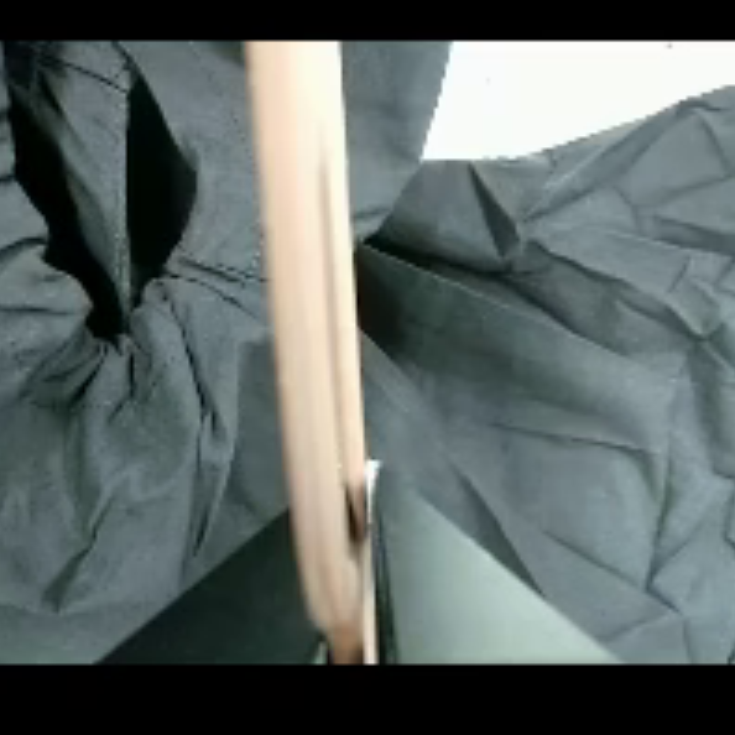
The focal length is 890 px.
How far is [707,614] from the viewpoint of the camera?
0.298 m

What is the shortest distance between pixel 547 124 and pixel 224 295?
0.554 feet

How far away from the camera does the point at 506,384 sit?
30.9 cm

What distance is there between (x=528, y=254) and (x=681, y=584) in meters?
0.121

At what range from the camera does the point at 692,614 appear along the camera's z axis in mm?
296

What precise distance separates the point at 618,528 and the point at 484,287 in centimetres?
9.3

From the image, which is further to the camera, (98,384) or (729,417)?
(729,417)

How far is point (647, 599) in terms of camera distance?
0.962 feet

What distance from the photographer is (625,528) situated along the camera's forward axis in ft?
0.990

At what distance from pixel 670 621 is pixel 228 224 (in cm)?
19.1

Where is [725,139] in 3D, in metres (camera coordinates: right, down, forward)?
(0.128, -0.082, 0.325)

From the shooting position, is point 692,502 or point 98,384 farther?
point 692,502

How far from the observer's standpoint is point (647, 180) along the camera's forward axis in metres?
0.317

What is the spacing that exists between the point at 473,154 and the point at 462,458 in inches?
4.37

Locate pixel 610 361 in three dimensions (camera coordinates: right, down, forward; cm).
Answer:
(8.3, -0.2, 30.9)

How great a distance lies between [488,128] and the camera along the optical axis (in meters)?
0.329

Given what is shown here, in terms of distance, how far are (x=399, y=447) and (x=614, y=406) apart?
83mm

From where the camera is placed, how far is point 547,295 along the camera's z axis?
1.009ft

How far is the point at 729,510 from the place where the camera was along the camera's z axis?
0.313 m

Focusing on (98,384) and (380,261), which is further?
(380,261)

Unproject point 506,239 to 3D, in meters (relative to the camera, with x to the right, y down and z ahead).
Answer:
(0.047, -0.043, 0.301)
